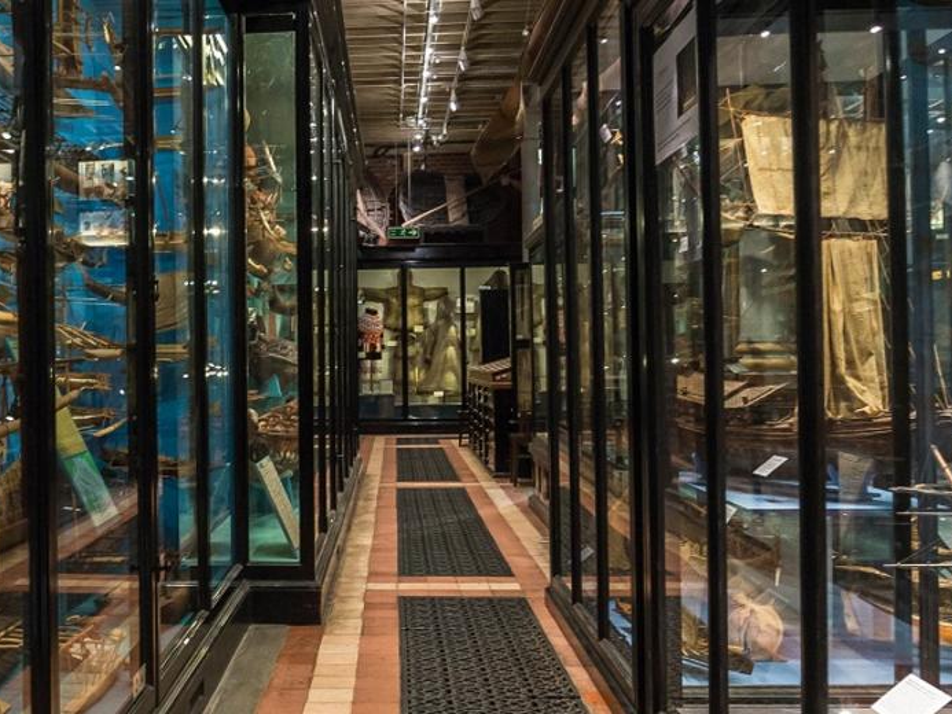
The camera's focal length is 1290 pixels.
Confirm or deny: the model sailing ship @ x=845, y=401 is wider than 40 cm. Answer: yes
